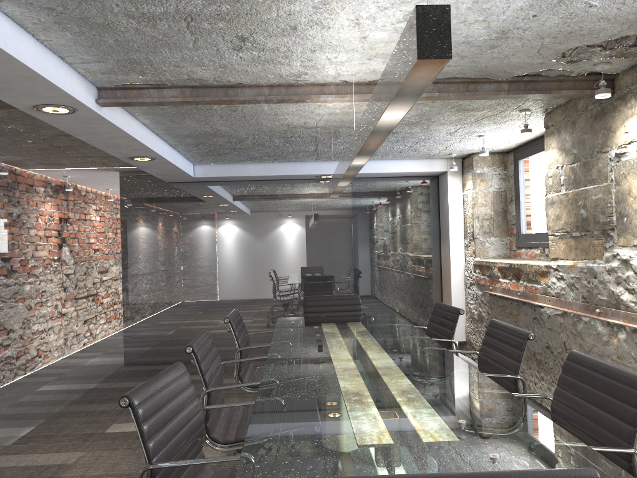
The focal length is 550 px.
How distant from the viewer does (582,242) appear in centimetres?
346

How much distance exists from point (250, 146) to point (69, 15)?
112 inches

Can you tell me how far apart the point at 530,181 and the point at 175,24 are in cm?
389

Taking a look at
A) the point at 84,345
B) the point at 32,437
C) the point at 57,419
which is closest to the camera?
the point at 32,437

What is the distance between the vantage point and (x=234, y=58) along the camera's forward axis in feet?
8.55

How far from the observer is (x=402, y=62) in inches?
50.4

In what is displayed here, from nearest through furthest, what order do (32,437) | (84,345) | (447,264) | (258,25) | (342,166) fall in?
1. (258,25)
2. (342,166)
3. (32,437)
4. (84,345)
5. (447,264)

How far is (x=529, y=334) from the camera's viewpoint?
248 centimetres

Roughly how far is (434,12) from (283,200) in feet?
16.9

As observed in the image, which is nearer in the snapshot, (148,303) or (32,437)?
(32,437)

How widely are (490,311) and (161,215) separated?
11.9ft

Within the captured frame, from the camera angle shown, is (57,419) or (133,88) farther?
(57,419)

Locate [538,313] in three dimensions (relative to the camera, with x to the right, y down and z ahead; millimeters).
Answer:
(1639, 558, 4124)

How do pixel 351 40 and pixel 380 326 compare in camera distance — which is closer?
pixel 351 40

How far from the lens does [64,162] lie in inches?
186

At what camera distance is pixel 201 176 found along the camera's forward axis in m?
5.80

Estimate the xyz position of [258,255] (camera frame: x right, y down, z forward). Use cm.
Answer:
(-68, 19, 622)

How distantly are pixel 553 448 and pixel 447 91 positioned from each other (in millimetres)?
2160

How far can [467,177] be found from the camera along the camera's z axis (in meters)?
5.73

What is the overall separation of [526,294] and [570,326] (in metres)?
0.64

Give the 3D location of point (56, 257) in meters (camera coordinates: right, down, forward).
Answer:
(-2.13, 0.15, 4.50)

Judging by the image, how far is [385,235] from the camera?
20.5 ft

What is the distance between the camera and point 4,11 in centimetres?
204
